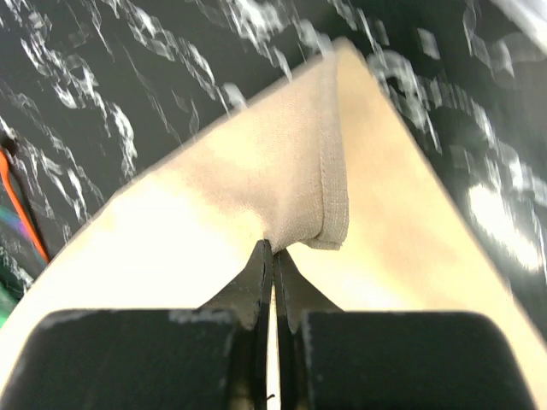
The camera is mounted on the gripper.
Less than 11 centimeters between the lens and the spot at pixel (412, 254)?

No

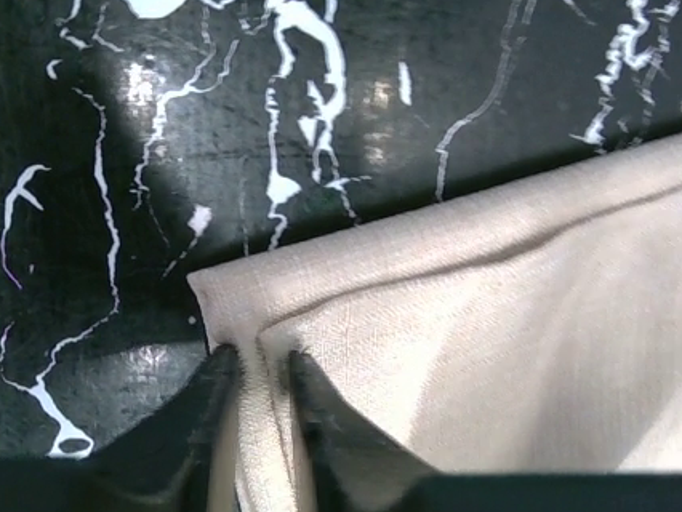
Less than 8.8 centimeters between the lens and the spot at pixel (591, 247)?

No

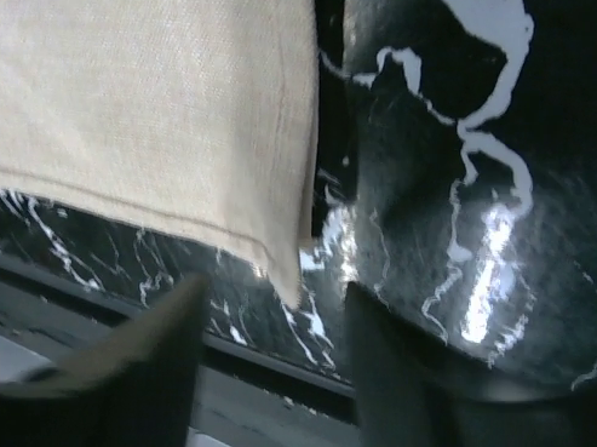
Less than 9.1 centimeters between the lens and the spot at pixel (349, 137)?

No

